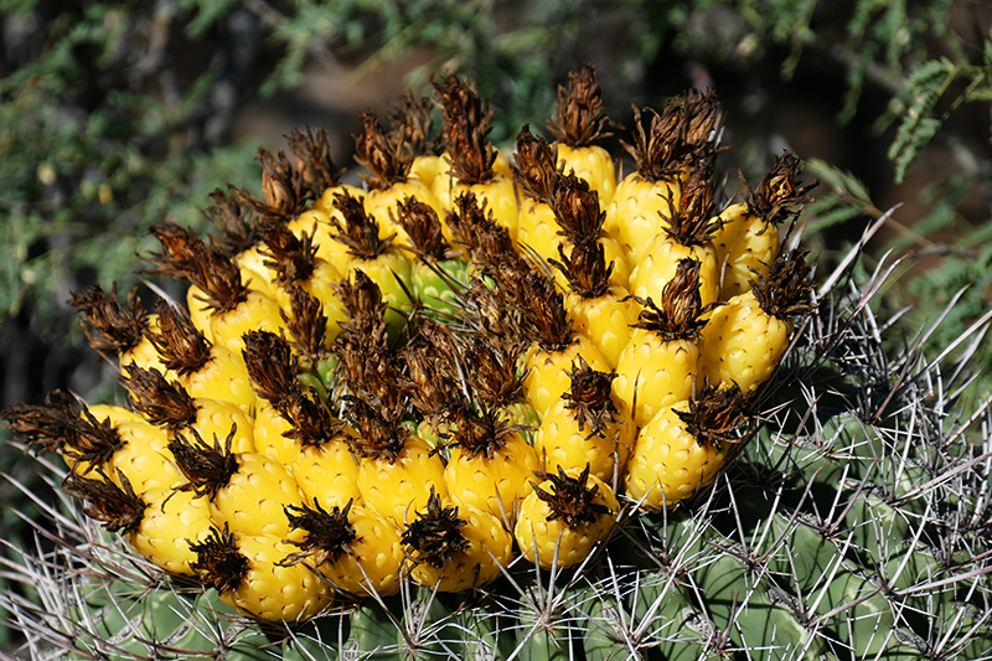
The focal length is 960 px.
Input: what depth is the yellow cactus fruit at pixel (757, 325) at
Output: 33 centimeters.
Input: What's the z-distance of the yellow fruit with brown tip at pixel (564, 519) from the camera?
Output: 31 centimeters.
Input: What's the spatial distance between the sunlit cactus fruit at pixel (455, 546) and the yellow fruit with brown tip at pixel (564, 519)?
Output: 4 centimeters.
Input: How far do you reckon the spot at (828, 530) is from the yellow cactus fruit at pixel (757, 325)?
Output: 8 centimeters.
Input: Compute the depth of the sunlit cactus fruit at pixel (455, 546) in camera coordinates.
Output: 31 centimeters.
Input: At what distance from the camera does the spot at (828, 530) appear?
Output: 34 centimeters.
